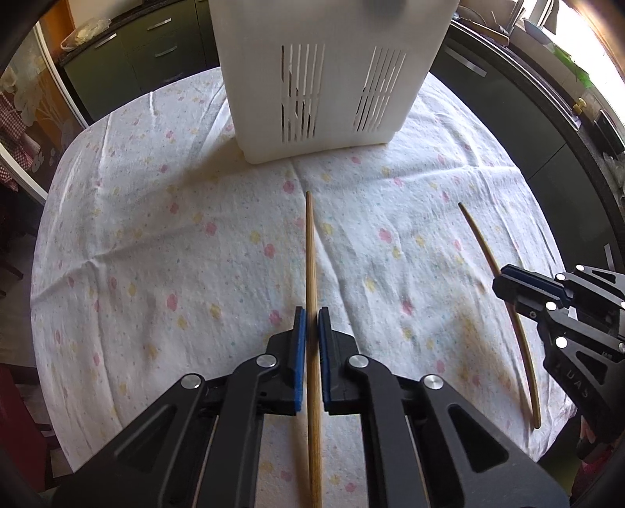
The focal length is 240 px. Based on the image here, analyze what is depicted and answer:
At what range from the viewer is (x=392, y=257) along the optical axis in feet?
0.499

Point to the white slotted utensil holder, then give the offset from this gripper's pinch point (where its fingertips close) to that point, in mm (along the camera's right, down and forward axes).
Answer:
[332,78], offset (13, -139, -17)

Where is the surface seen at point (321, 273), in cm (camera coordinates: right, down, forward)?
(0.7, 1.0, 14.5)

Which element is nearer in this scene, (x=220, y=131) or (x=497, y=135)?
(x=220, y=131)

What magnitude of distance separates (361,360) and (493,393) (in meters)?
0.147

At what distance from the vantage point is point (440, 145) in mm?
198

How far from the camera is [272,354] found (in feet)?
0.283

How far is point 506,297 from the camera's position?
0.120 m

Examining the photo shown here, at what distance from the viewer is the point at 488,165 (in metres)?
0.198

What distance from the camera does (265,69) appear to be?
9.7 centimetres

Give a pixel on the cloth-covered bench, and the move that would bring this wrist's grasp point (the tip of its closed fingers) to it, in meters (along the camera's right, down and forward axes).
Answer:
(156, 254), offset (-0.105, -0.036, 0.011)

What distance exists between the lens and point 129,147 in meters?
0.177

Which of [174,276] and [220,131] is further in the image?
[220,131]

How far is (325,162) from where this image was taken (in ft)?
0.576

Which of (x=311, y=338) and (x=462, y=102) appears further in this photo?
(x=462, y=102)

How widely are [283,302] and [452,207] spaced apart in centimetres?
15.3

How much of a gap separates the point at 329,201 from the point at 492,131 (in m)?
0.337

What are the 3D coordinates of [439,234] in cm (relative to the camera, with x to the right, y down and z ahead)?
(9.7, -1.6, 16.2)

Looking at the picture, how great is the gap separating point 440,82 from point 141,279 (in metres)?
0.449
